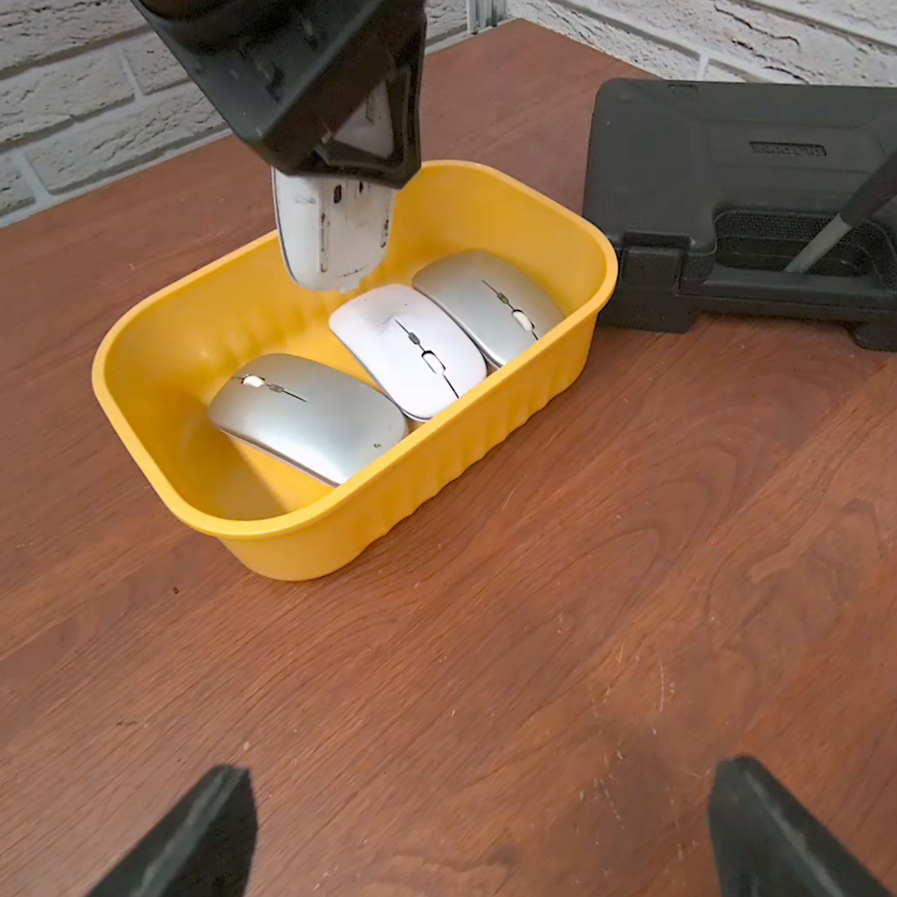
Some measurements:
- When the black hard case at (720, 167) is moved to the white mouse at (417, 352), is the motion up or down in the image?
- Down
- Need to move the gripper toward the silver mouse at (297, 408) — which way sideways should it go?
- Left
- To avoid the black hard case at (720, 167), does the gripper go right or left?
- Left
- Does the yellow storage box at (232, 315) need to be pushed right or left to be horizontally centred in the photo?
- Right
